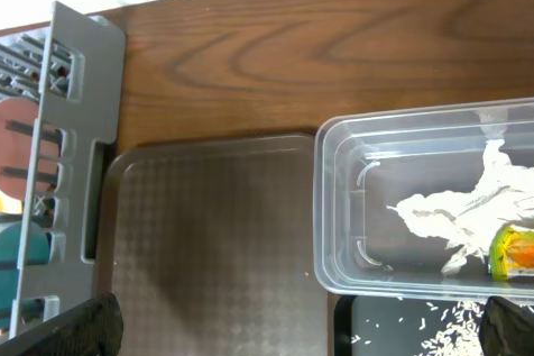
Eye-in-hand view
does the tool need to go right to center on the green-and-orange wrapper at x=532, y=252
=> Yes.
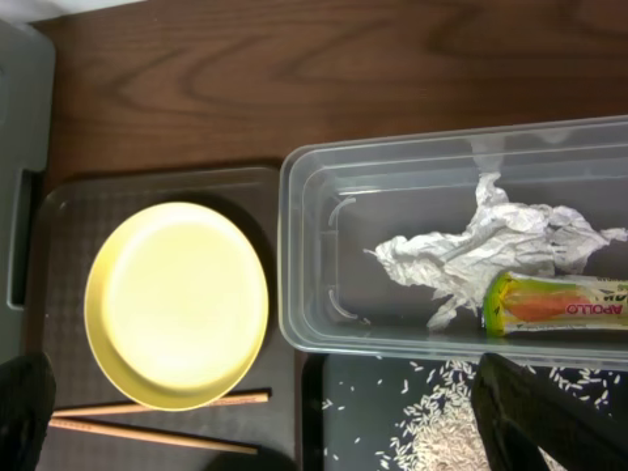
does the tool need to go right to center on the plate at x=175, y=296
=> No.
